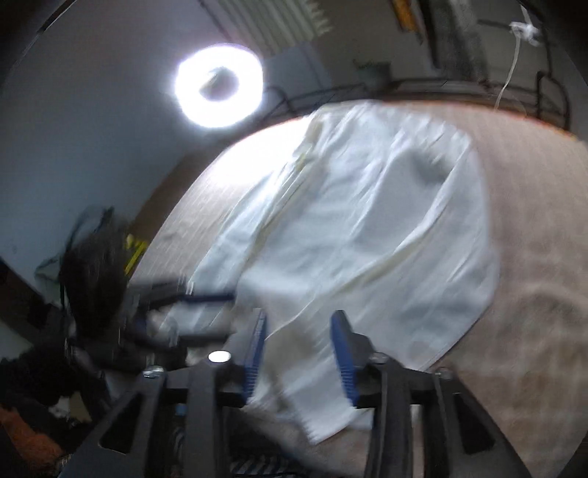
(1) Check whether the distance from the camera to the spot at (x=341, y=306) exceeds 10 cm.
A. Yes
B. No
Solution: A
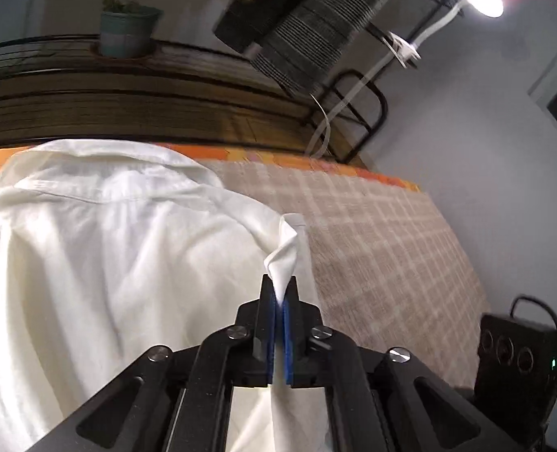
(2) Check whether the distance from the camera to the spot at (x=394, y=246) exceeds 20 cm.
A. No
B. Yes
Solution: B
